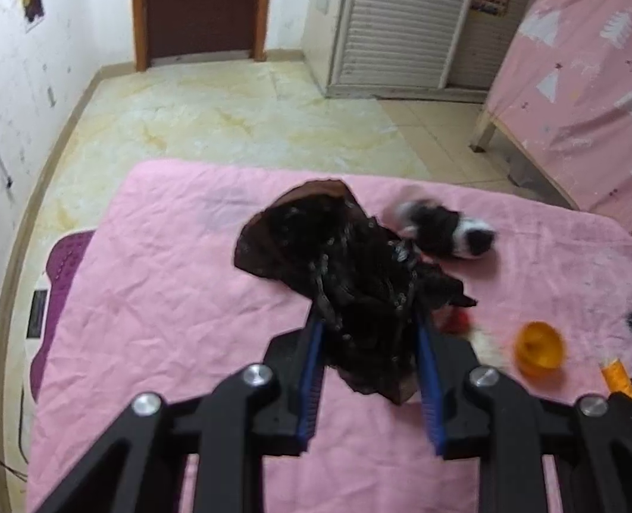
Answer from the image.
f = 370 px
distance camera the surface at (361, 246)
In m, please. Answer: 0.11 m or so.
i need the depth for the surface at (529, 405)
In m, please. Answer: 0.06 m from the camera.
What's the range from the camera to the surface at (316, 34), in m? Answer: The camera is 1.93 m from the surface at (316, 34).
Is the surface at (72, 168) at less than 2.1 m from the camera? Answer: yes
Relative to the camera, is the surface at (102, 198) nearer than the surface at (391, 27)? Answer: yes
